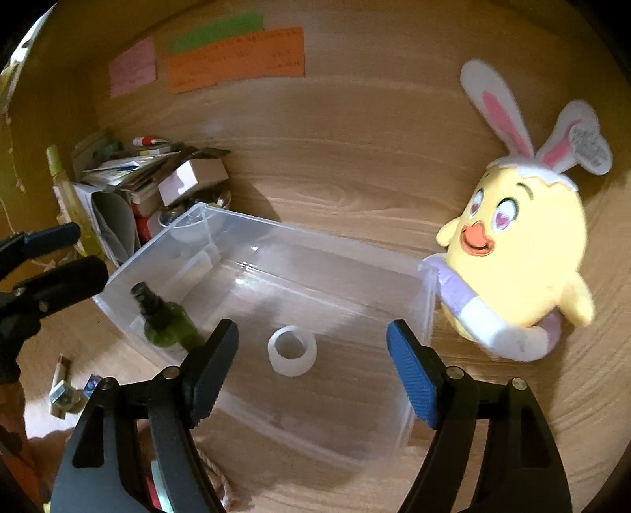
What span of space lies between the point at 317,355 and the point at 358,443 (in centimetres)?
8.6

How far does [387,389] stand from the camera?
0.178 m

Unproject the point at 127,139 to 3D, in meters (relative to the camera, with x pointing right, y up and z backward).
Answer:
(-0.345, 0.229, -0.316)

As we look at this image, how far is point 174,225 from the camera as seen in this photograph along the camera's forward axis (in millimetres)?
224

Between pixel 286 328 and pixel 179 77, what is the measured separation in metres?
0.354

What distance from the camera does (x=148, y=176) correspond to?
0.253 meters

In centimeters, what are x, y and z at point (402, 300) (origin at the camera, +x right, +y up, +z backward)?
(8.7, -3.7, -21.9)

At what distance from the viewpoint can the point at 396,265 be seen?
0.198m

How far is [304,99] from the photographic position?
228 millimetres

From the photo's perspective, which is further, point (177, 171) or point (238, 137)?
point (238, 137)

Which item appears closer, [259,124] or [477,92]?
[477,92]

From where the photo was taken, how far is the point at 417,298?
0.683ft

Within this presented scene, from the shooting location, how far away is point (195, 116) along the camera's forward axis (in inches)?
10.58

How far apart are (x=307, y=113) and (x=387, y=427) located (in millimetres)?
316

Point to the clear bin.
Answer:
(413, 300)

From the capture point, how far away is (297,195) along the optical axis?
1.031ft

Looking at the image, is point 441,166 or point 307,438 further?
point 441,166

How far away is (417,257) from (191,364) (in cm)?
30.8
